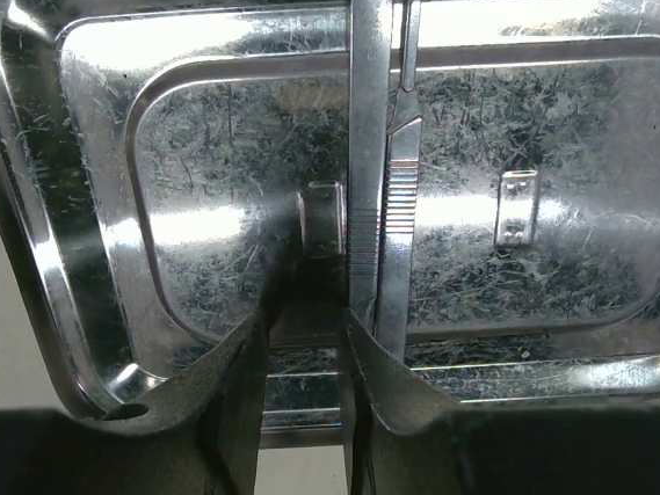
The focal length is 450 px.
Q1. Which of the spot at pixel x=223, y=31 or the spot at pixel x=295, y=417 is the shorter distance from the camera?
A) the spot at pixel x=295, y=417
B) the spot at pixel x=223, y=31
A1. B) the spot at pixel x=223, y=31

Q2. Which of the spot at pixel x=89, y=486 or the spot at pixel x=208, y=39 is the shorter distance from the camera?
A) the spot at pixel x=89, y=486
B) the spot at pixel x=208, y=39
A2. A) the spot at pixel x=89, y=486

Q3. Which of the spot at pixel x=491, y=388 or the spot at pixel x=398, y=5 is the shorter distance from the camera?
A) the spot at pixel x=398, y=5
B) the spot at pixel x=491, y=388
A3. A) the spot at pixel x=398, y=5

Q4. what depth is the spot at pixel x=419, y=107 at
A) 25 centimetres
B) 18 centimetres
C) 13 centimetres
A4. C) 13 centimetres

